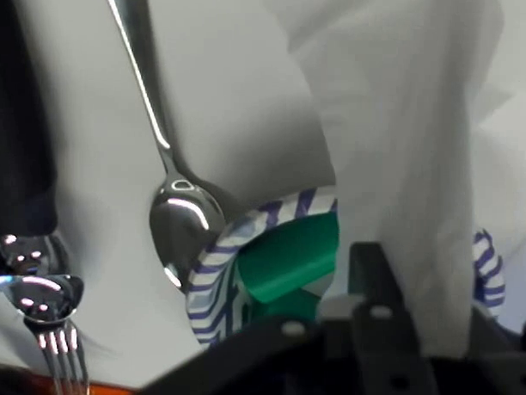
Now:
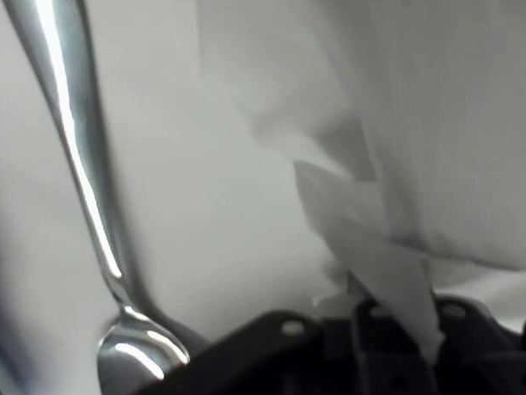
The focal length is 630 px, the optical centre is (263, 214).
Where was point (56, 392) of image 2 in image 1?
[96, 259]
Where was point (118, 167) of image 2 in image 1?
[159, 63]
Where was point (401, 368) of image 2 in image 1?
on the gripper
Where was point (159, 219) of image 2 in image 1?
[185, 100]
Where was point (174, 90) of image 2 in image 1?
[200, 6]
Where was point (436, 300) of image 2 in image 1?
on the gripper
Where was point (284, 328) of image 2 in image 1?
on the gripper
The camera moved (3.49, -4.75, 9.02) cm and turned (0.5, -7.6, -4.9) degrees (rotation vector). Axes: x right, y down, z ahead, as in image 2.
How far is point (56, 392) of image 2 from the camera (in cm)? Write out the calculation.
In image 1: (96, 259)
Lens distortion: small
With the camera's turn undone = (96, 259) rotated by (-0.5, 7.6, 4.9) degrees = (179, 253)
Parallax in y = 253 − 392 = -139 px
Pixels from centre = 253 − 214 = 39 px
Depth = (focal length × move down − pixels from centre × move ahead) / parallax = (630 × (-4.75) − 39 × 9.02) / (-139) = (-2992.5 − 351.78) / (-139) = -3344.28 / (-139) = 24.1 cm
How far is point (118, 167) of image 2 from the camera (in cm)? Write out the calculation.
In image 1: (159, 63)
Lens distortion: small
With the camera's turn undone = (159, 63) rotated by (-0.5, 7.6, 4.9) degrees = (256, 66)
Parallax in x = 256 − 118 = 138 px
Pixels from centre = 256 − 263 = -7 px
Depth = (focal length × move right − pixels from centre × move ahead) / parallax = (630 × 3.49 − (-7) × 9.02) / 138 = (2198.7 − (-63.14)) / 138 = 2261.84 / 138 = 16.4 cm
